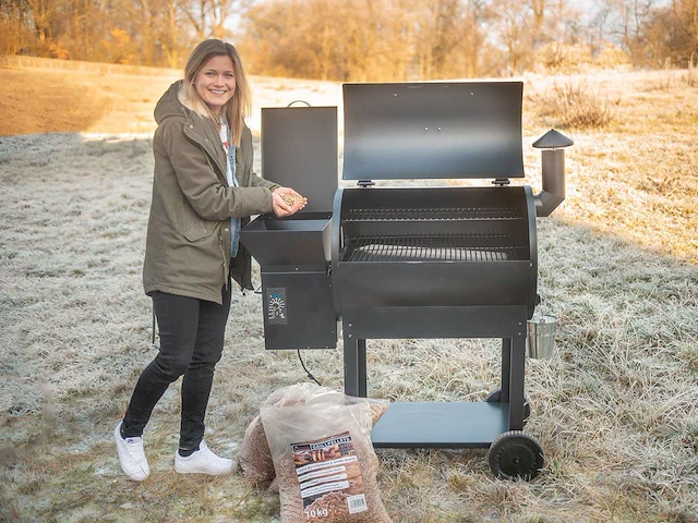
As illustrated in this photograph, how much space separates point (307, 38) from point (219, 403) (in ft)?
13.1

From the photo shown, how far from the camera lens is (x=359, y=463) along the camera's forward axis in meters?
2.62

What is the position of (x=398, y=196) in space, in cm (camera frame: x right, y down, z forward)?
(19, -25, 291)

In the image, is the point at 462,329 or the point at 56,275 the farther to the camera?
the point at 56,275

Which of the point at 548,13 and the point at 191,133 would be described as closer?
the point at 191,133

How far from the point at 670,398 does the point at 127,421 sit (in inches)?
90.8

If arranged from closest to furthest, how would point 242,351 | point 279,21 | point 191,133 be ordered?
1. point 191,133
2. point 242,351
3. point 279,21

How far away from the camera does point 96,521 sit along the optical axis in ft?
8.91

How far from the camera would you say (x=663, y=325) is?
13.4 ft

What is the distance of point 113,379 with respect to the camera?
159 inches

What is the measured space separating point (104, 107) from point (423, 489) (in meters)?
4.17

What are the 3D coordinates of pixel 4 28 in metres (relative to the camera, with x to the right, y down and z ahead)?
(-2.10, -1.42, 4.61)

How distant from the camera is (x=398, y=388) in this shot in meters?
3.84

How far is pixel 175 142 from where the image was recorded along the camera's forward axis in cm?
252

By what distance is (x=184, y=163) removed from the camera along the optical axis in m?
2.53

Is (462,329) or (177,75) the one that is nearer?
(462,329)

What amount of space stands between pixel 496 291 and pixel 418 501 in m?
0.82

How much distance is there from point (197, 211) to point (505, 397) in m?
1.63

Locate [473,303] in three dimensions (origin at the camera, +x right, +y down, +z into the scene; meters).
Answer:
(0.46, 0.15, 2.75)

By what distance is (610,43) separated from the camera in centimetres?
570

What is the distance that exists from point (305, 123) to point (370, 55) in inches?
148

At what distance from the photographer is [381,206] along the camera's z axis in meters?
2.92

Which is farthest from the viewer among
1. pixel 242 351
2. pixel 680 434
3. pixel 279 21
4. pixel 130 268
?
pixel 279 21
